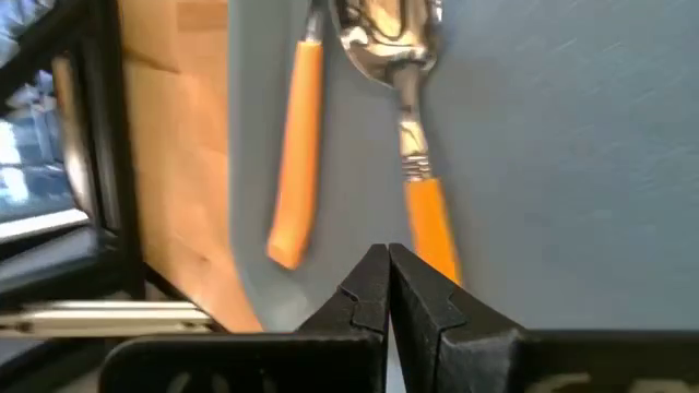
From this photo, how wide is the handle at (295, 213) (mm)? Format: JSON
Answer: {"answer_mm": 19}
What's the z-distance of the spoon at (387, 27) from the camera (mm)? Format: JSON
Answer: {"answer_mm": 135}
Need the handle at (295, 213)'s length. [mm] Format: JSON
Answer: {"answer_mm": 113}
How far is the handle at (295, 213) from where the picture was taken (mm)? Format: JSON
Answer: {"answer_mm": 181}
